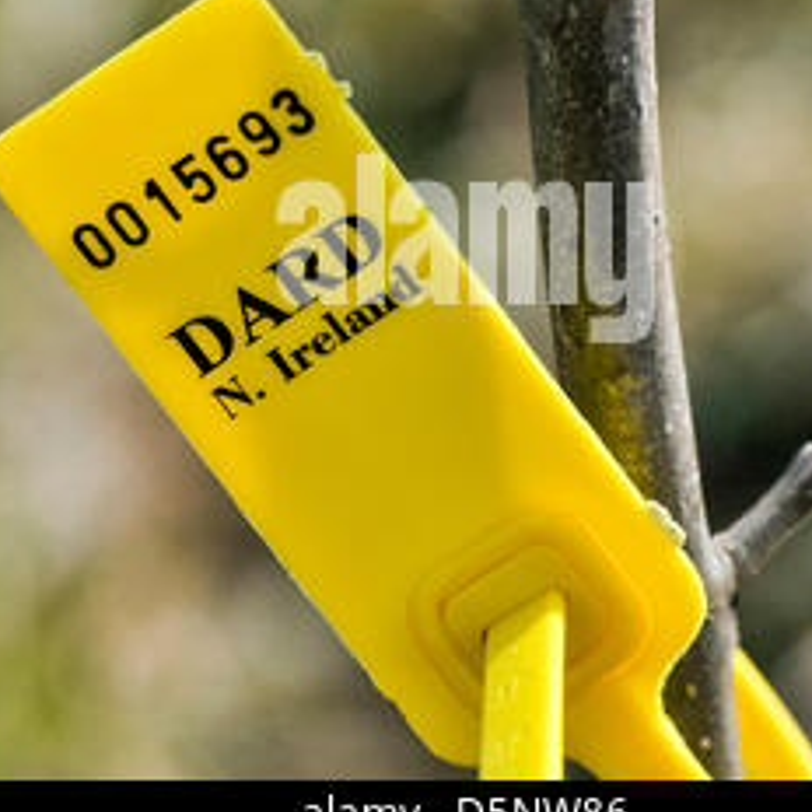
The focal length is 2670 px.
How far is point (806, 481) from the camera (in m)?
0.25
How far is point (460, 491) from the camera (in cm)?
21.3
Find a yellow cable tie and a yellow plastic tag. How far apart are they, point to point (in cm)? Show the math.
Yellow cable tie: pixel (526, 694), depth ≈ 20.5 cm
Yellow plastic tag: pixel (351, 376), depth ≈ 21.3 cm
Gap in the image plane ≈ 2.8 cm
Depth gap = 21.3 - 20.5 = 0.8 cm
Distance = sqrt(gap in the image plane^2 + depth gap^2) = sqrt(2.8^2 + 0.8^2) = 2.9 cm
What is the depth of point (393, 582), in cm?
21.4
